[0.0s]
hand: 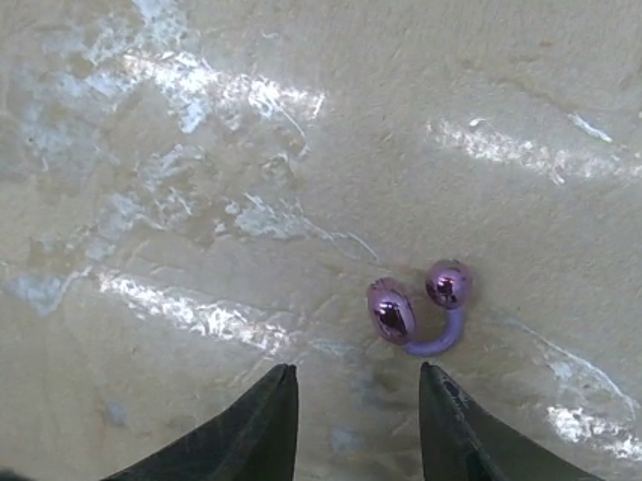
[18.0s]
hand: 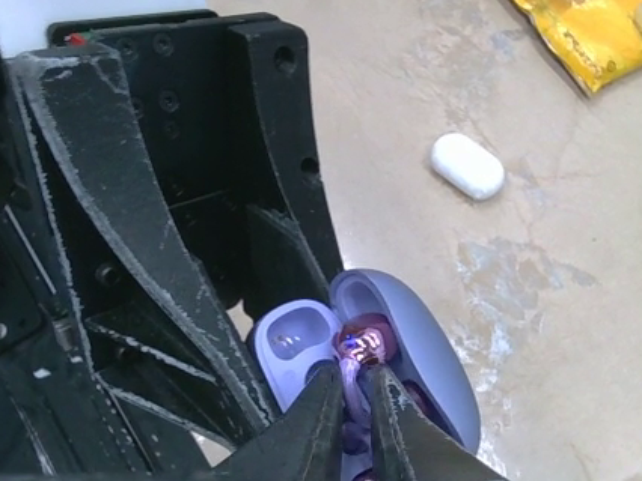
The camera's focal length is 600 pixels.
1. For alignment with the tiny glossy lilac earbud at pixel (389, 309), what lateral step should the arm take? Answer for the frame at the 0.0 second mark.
Right by 0.009 meters.
